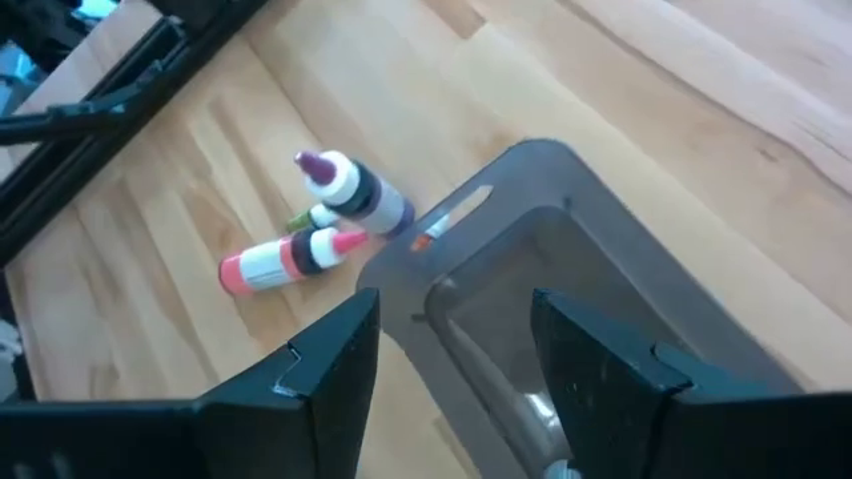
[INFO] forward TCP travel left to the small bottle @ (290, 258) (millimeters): 196
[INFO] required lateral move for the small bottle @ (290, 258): left
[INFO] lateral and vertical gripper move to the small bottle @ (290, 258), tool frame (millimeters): 109 left / 69 down
